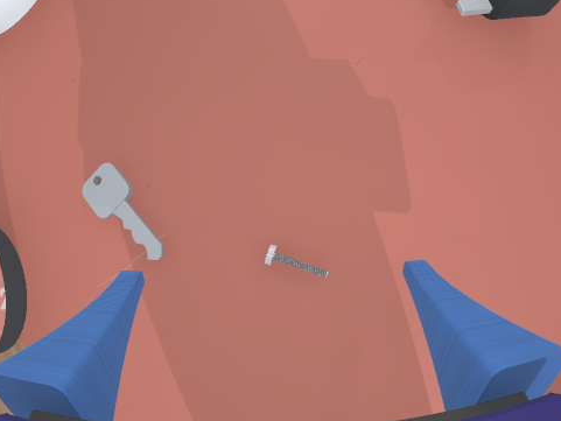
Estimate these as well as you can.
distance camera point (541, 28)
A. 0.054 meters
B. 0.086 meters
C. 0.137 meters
C
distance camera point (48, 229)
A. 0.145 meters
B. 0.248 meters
A
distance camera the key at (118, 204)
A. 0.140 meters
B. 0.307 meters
A
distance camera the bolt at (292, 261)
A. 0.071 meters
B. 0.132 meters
B
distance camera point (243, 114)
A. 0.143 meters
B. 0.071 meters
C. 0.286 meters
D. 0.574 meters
A
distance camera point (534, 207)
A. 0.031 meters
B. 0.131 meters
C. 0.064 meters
B
